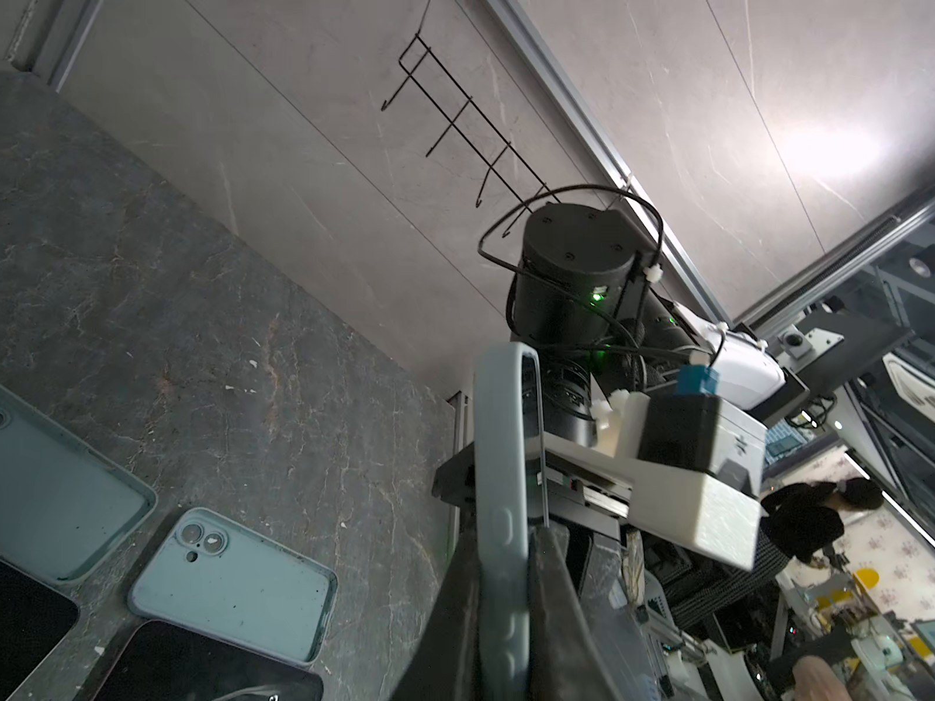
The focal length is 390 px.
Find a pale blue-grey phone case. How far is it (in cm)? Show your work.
Location: (225, 582)
Opposite edges: (154, 555), (330, 612)
Span in pixels = √((330 − 154)² + (612 − 555)²) = 185 px
True span ≈ 14.9 cm
Distance from the camera = focal length × true span ÷ span in pixels = 390 × 14.9 ÷ 185 = 31.4 cm
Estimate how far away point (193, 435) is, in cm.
36.8
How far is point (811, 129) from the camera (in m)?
0.620
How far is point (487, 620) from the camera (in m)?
0.071
